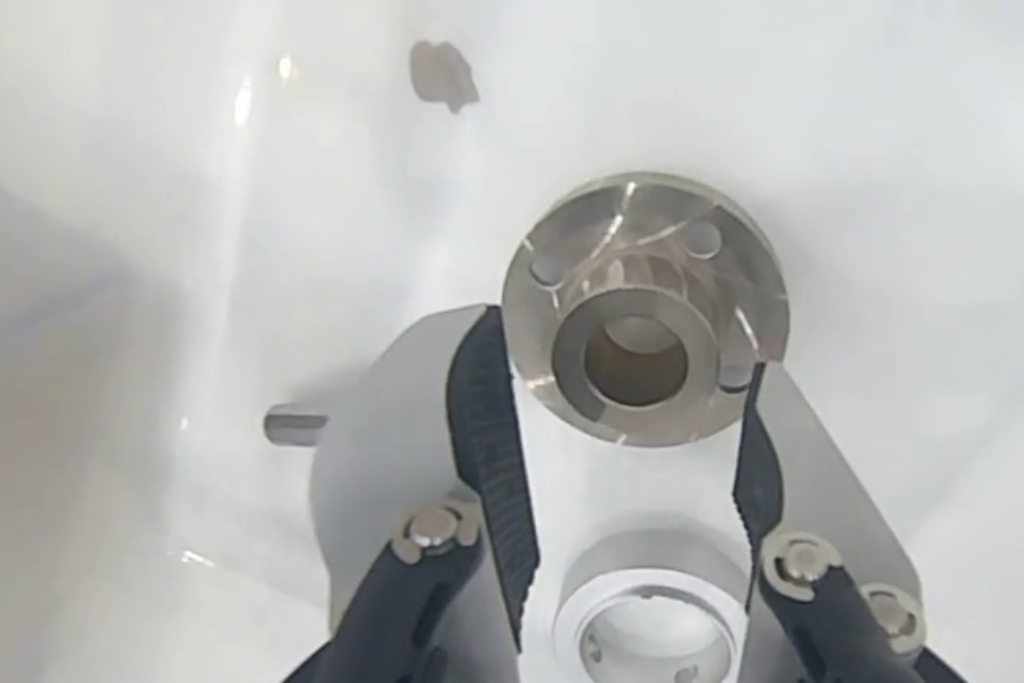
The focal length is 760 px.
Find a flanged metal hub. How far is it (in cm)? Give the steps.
Location: (637, 307)
Endpoints: (566, 422), (723, 196)
Span in the image = √((723 - 566)² + (422 - 196)²) = 275 px
Real span ≈ 5.2 cm
Depth = focal length · real span / span in the image = 760 · 5.2 / 275 = 14.4 cm
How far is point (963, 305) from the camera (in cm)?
14.7
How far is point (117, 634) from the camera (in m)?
0.213
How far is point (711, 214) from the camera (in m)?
0.140
